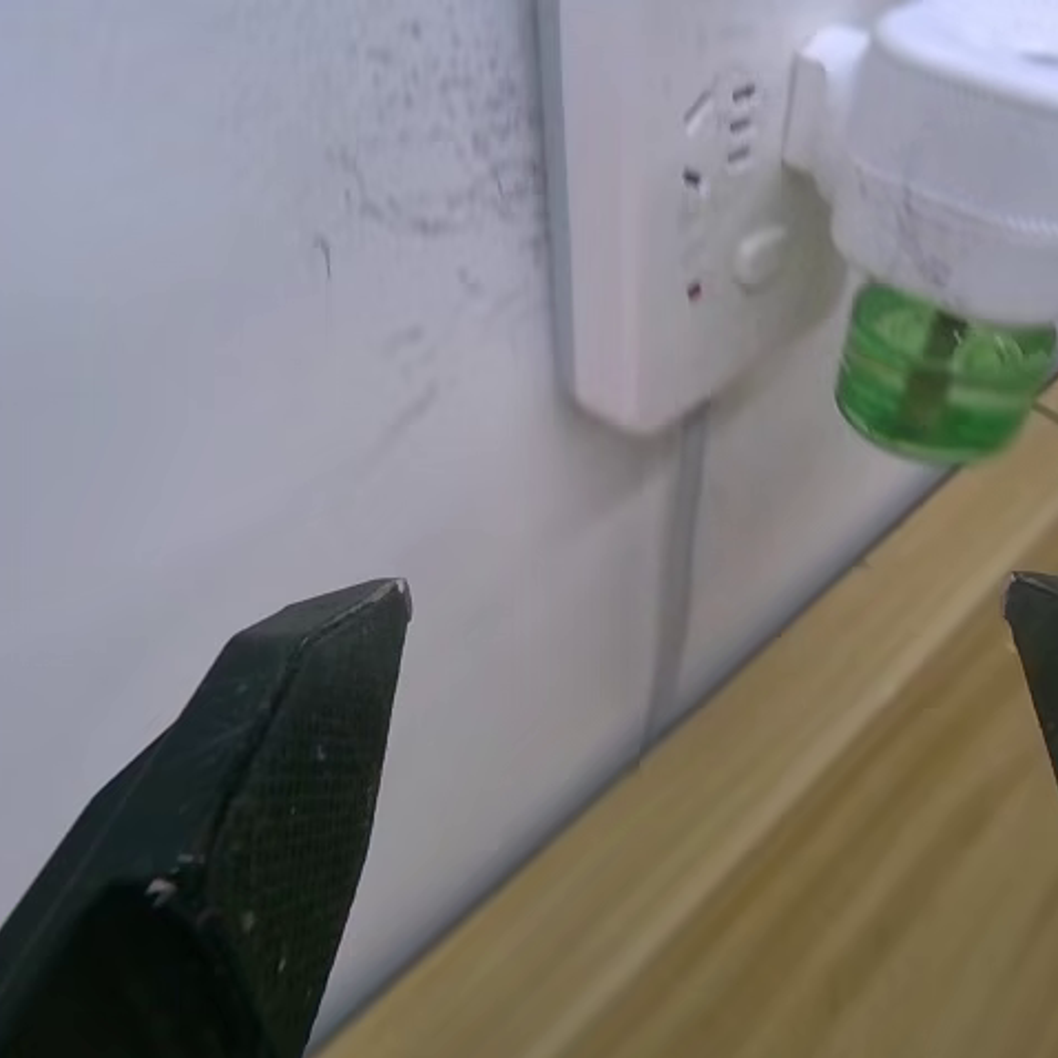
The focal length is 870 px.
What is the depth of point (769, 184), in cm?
20.4
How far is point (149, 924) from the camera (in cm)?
5.6
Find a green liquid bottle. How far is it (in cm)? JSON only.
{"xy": [937, 386], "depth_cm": 18.8}
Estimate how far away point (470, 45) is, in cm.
16.3
